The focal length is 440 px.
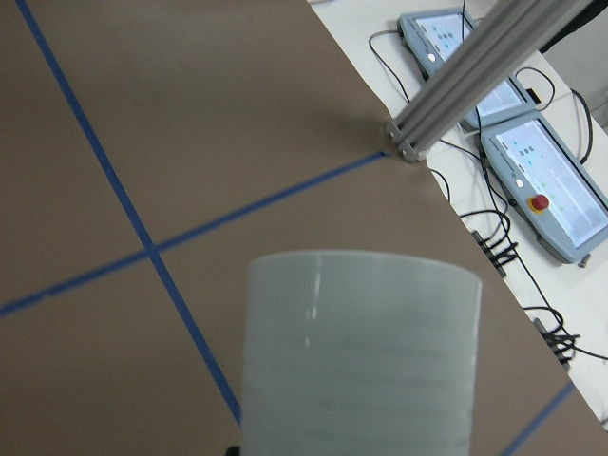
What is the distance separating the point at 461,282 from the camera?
0.346 ft

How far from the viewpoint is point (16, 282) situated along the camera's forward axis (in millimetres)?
400

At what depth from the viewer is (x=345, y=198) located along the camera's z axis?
572mm

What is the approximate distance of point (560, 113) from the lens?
1016 mm

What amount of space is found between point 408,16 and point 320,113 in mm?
468

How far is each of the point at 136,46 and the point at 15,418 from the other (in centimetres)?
43.4

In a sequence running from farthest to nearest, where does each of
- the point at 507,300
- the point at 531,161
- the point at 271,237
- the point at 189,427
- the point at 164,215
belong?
the point at 531,161, the point at 507,300, the point at 271,237, the point at 164,215, the point at 189,427

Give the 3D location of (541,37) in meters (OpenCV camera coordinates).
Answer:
(0.245, -0.195, 0.452)

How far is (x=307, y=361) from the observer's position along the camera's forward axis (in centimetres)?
9.3

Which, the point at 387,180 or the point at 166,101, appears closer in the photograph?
the point at 166,101

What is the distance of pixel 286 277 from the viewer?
98mm

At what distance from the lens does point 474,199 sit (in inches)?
31.63

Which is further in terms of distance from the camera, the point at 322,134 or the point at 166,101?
the point at 322,134

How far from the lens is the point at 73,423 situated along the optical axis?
0.372 m

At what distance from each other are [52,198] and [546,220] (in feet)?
2.590

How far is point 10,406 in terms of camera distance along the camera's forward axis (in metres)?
0.361

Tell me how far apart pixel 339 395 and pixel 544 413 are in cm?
57.4

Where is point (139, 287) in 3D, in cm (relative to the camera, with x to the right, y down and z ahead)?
(-16.5, 6.0, 43.6)

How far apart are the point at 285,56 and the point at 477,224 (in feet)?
1.407

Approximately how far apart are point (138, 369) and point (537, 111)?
0.926 metres

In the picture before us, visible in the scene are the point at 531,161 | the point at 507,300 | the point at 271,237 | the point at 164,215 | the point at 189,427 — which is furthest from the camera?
the point at 531,161

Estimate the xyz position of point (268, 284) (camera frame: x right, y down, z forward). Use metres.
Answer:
(-0.009, 0.014, 0.103)
